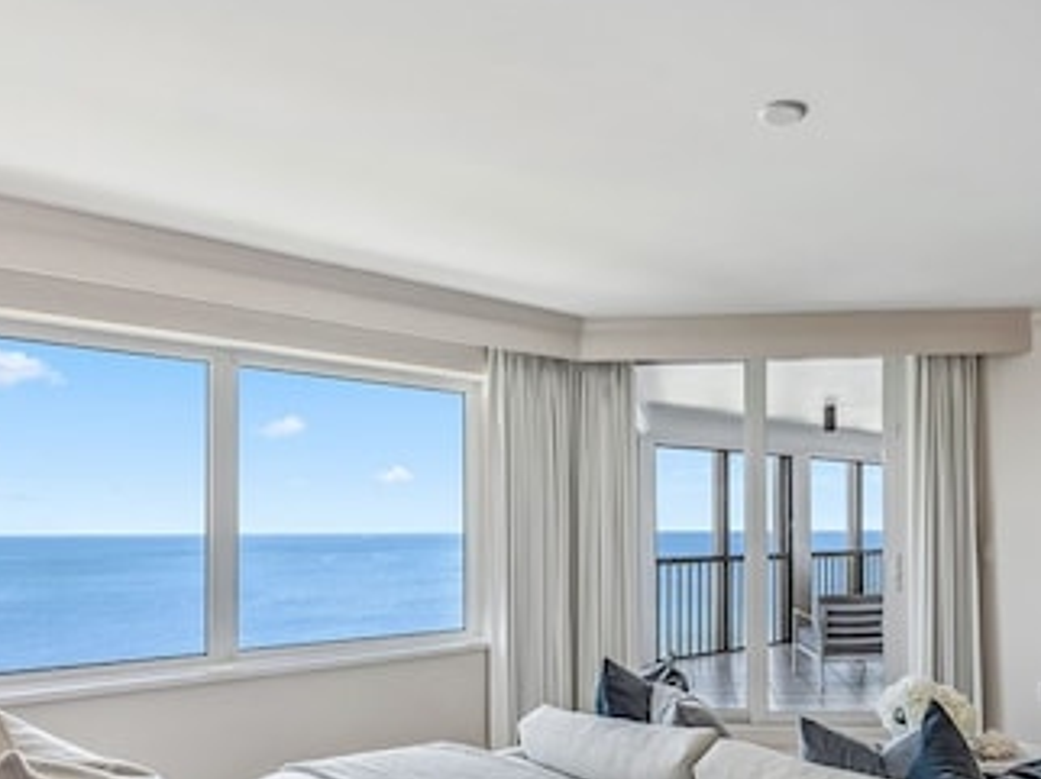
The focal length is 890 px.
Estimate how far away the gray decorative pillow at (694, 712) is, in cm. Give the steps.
Edge pixels: (650, 714), (727, 726)
Real size ≈ 20.2 cm
Size in pixels = √((727 - 650)² + (726 - 714)²) = 78 px
Distance = focal length × real size / size in pixels = 890 × 20.2 / 78 = 230.5 cm
